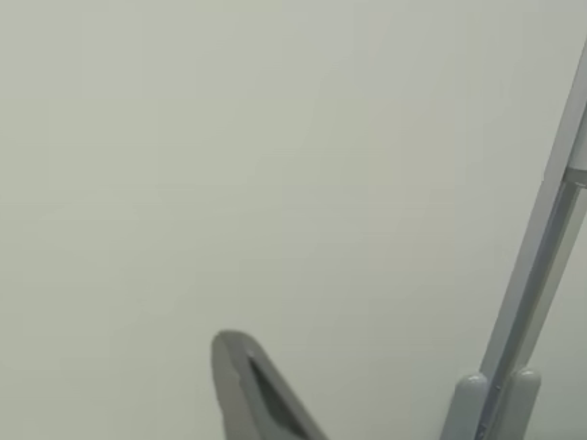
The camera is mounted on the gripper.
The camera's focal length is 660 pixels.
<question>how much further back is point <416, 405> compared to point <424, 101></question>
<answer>12.7 centimetres</answer>
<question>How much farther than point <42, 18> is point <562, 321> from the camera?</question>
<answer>36.4 centimetres</answer>
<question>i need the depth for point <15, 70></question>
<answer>54.4 centimetres</answer>
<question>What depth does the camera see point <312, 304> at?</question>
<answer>73.9 centimetres</answer>
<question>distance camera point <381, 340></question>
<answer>79.3 centimetres</answer>
